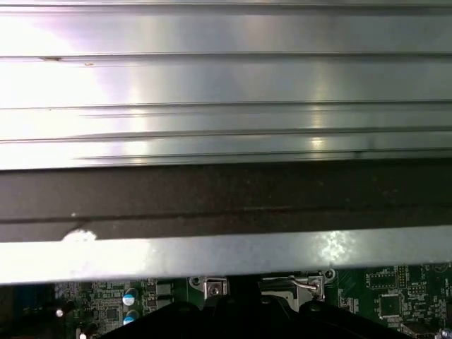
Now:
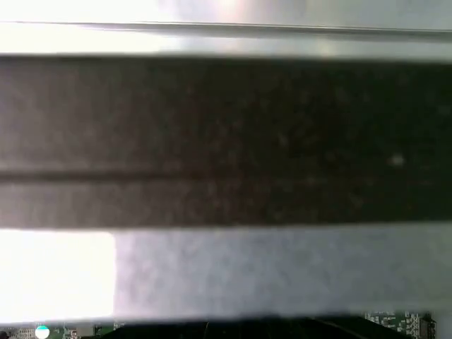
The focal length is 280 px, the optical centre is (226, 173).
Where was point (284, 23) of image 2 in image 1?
[318, 50]
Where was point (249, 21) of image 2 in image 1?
[288, 49]
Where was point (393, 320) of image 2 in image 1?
[423, 305]
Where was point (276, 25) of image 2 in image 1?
[311, 52]
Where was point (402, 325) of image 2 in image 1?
[431, 309]
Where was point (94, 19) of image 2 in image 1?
[154, 51]
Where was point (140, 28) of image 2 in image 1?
[194, 58]
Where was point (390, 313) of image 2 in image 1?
[421, 299]
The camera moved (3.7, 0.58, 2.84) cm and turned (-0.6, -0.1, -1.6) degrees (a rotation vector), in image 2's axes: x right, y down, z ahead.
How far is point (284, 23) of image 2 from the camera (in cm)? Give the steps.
In image 1: (318, 50)
Lens distortion: small
With the camera's turn undone = (318, 50) rotated by (0.6, 0.1, 1.6) degrees = (322, 49)
Parallax in x = 322 − 284 = 38 px
Pixels from centre = 322 − 226 = 96 px
Depth = (focal length × move right − pixels from centre × move ahead) / parallax = (280 × 3.7 − 96 × 2.84) / 38 = (1036 − 272.64) / 38 = 763.36 / 38 = 20.1 cm
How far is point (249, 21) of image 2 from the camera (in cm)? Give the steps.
In image 1: (288, 49)
Lens distortion: small
With the camera's turn undone = (288, 49) rotated by (0.6, 0.1, 1.6) degrees = (292, 47)
Parallax in x = 292 − 249 = 43 px
Pixels from centre = 292 − 226 = 66 px
Depth = (focal length × move right − pixels from centre × move ahead) / parallax = (280 × 3.7 − 66 × 2.84) / 43 = (1036 − 187.44) / 43 = 848.56 / 43 = 19.7 cm
